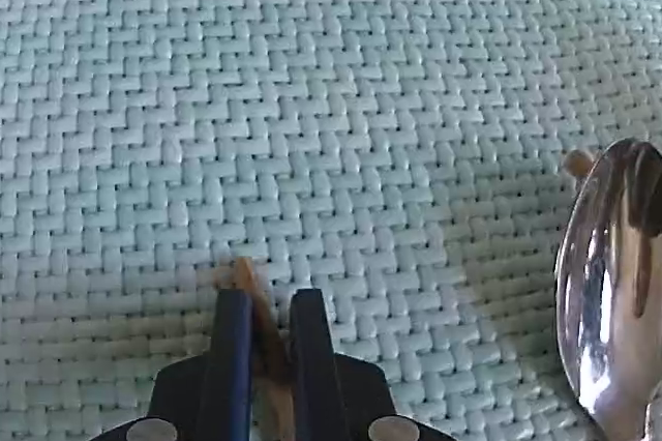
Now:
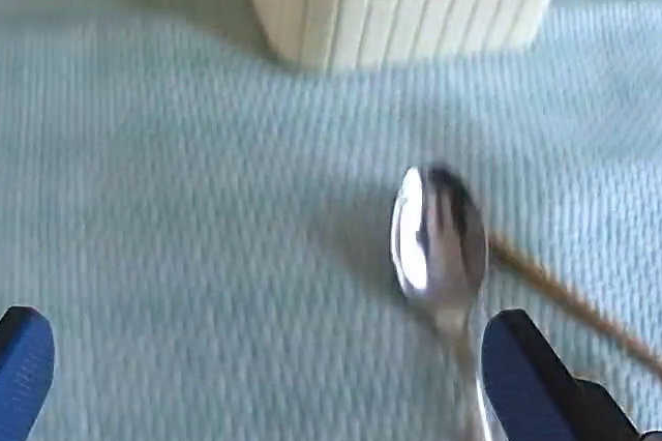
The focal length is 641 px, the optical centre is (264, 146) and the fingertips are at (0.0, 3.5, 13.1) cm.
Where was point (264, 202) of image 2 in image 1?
[324, 165]
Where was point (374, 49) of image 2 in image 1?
out of view
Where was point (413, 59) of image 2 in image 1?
out of view
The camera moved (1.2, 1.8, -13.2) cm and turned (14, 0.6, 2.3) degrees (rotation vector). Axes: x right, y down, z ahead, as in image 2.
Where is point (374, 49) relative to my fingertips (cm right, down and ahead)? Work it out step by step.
Same point in image 1: out of view, so can't triangulate
Depth by eye ≈ 30.9 cm
Right of the camera ≈ 5.4 cm
Down from the camera ≈ -4.8 cm
Offset = (right, down, depth) − fingertips = (5.4, -4.8, 30.9) − (0.0, 3.5, 13.1) = (5.4, -8.3, 17.8) cm
Between the fingers? no
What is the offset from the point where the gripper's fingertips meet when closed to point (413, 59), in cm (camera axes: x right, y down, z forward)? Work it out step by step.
Same point in image 1: out of view, so can't triangulate
Depth by eye ≈ 32.2 cm
Right of the camera ≈ 7.7 cm
Down from the camera ≈ -4.5 cm
Offset = (right, down, depth) − fingertips = (7.7, -4.5, 32.2) − (0.0, 3.5, 13.1) = (7.7, -8.0, 19.1) cm
Between the fingers? no
